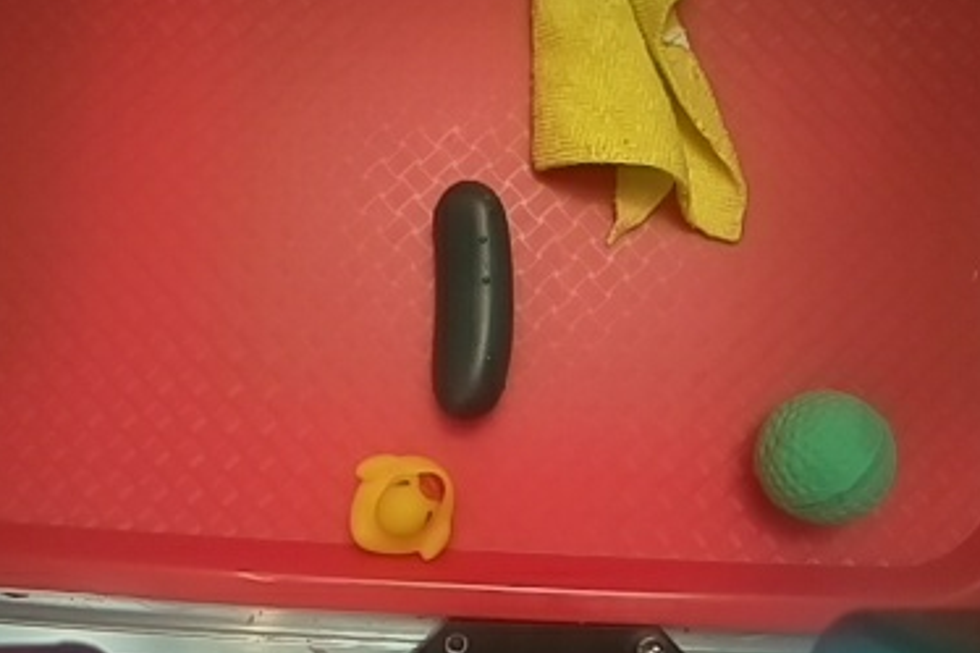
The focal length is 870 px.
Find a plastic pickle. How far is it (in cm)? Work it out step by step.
Pixel: (470, 297)
Edge pixels: (472, 182), (472, 418)
Size in pixels = 418 − 182 = 236 px
True size ≈ 7.4 cm
Depth = focal length × true size / size in pixels = 870 × 7.4 / 236 = 27.3 cm
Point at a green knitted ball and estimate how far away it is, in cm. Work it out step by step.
Pixel: (821, 457)
Edge pixels: (753, 458), (897, 458)
Size in pixels = 897 − 753 = 144 px
True size ≈ 4.0 cm
Depth = focal length × true size / size in pixels = 870 × 4.0 / 144 = 24.2 cm
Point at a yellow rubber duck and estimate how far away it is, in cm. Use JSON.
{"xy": [402, 504], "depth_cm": 26.4}
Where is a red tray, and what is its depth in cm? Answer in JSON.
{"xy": [127, 127], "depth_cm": 29.1}
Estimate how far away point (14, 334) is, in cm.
28.6
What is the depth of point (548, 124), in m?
0.277
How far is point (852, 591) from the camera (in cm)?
26.6
